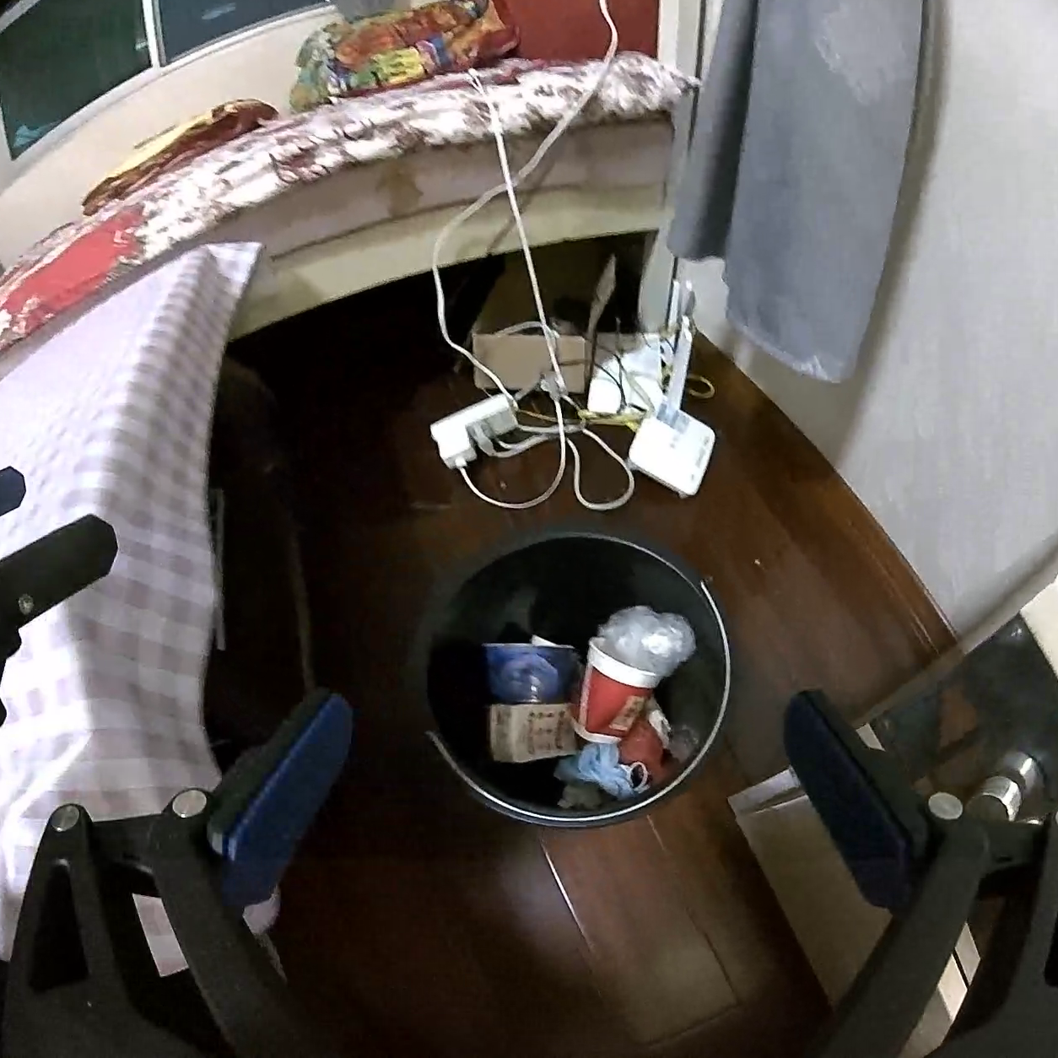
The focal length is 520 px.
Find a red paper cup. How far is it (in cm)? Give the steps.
Position in the image: (608, 705)
Endpoints: (581, 685), (642, 715)
Size in pixels = sqrt((642 - 581)^2 + (715 - 685)^2) = 68 px
True size ≈ 6.0 cm
Depth = focal length * true size / size in pixels = 520 * 6.0 / 68 = 45.9 cm
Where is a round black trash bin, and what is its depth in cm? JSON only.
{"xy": [557, 587], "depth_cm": 47.6}
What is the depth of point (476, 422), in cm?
77.0
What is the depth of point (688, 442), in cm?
77.2
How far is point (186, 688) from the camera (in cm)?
23.3
